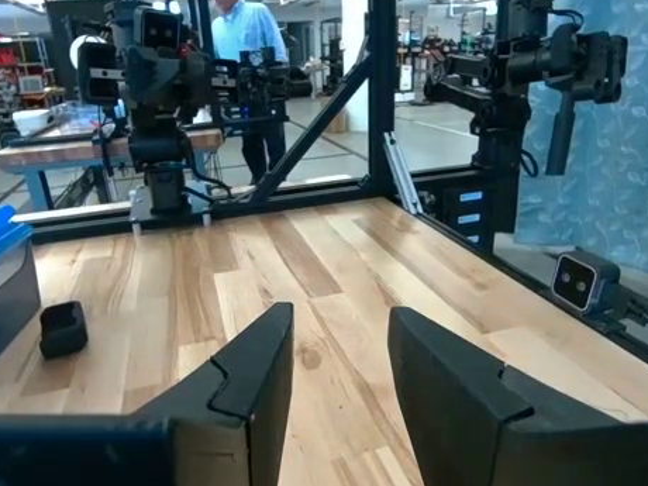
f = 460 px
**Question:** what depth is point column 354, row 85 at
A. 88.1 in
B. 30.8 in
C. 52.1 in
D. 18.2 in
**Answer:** B

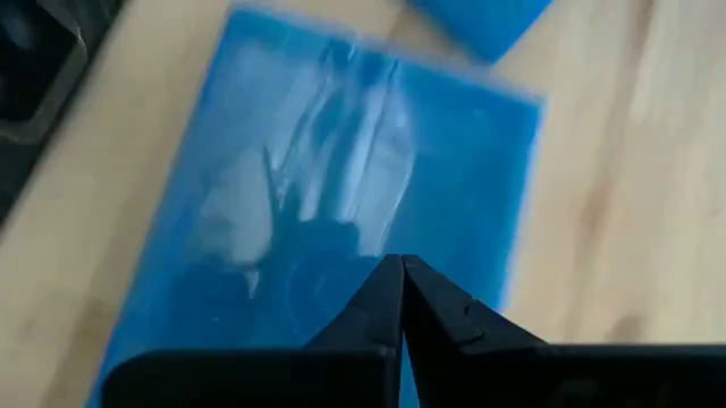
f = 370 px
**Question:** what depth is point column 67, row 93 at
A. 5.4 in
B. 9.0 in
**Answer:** A

